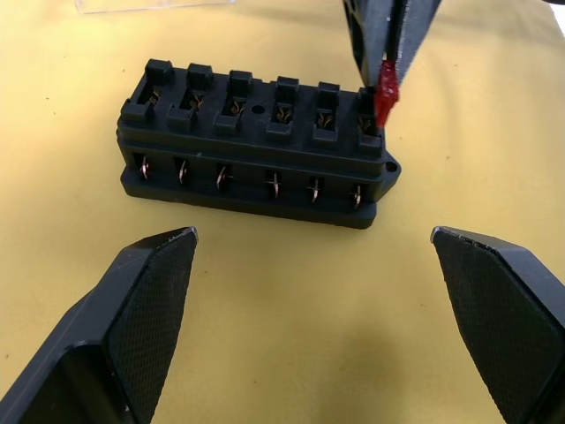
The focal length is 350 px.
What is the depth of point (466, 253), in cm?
8.4
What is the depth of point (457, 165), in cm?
15.3
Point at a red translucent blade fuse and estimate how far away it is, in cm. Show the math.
Location: (387, 87)
Opposite edges: (386, 60), (386, 119)
Size in pixels = 119 - 60 = 59 px
True size ≈ 1.8 cm
Distance = focal length × true size / size in pixels = 350 × 1.8 / 59 = 10.7 cm
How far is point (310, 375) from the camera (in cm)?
10.4
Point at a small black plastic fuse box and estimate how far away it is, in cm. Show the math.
Location: (281, 147)
Opposite edges: (117, 123), (397, 163)
Size in pixels = √((397 - 117)² + (163 - 123)²) = 283 px
True size ≈ 10.5 cm
Distance = focal length × true size / size in pixels = 350 × 10.5 / 283 = 13.0 cm
